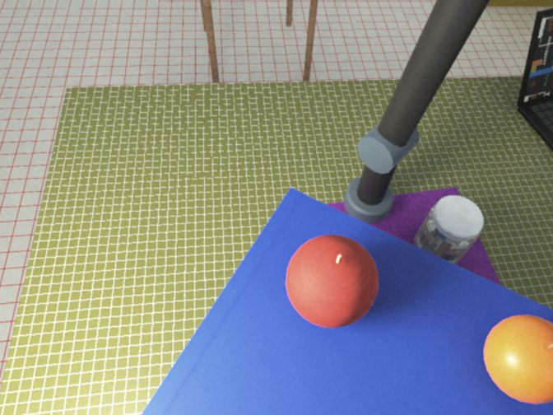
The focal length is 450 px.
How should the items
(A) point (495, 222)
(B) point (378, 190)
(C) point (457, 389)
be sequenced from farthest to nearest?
(A) point (495, 222), (B) point (378, 190), (C) point (457, 389)

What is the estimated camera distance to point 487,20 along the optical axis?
7.250ft

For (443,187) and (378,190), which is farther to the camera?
(443,187)

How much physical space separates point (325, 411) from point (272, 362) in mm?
56

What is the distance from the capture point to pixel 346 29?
2.130m

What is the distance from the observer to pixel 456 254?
665 millimetres

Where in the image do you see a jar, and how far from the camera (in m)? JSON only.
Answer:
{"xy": [450, 228], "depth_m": 0.634}

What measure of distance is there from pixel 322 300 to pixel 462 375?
0.472 ft

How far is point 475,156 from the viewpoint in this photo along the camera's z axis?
0.849 m

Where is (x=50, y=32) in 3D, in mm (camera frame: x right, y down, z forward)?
(-979, -761, 2039)

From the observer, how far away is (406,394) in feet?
1.180

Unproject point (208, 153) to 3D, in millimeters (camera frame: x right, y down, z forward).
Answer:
(-123, -99, 834)

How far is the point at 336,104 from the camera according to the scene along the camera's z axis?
911 mm

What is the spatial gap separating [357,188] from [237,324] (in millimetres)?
420

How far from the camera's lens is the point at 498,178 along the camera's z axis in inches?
32.32

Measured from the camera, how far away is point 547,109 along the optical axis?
90.5 cm

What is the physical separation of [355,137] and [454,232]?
1.016 ft
